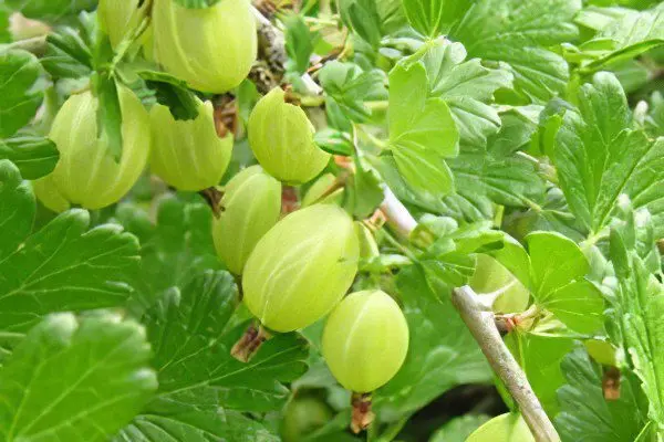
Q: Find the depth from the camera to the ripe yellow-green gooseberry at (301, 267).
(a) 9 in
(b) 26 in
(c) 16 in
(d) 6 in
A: (a) 9 in
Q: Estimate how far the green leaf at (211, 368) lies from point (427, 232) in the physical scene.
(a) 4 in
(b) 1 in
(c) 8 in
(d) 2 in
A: (d) 2 in
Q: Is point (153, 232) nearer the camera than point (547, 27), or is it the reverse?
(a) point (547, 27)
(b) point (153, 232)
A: (a) point (547, 27)
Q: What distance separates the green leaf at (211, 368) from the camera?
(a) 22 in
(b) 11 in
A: (b) 11 in
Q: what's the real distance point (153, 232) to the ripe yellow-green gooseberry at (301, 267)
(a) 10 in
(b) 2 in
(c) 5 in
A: (c) 5 in
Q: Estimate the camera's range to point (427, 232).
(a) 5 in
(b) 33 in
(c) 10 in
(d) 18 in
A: (c) 10 in
